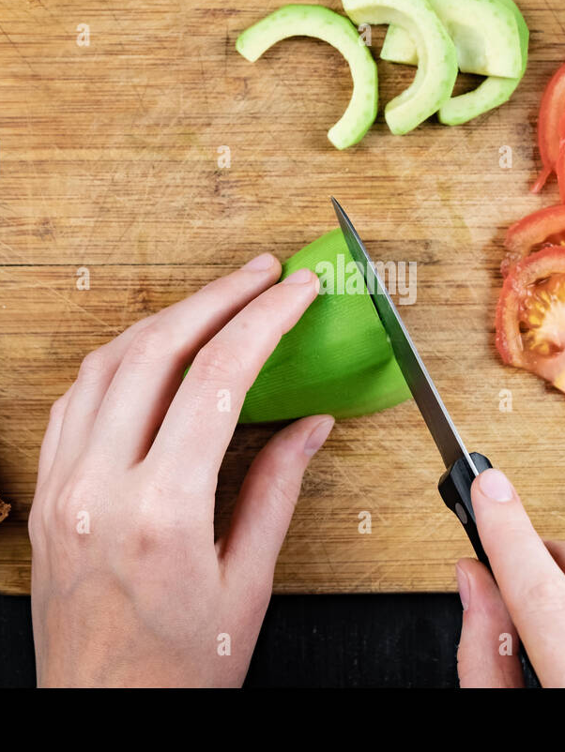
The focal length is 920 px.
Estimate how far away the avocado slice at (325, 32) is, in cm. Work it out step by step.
Endpoints: (263, 17), (373, 124)
True size ≈ 5.5 cm
Size in pixels = √((373 - 263)² + (124 - 17)²) = 153 px
Distance = focal length × true size / size in pixels = 920 × 5.5 / 153 = 33.1 cm
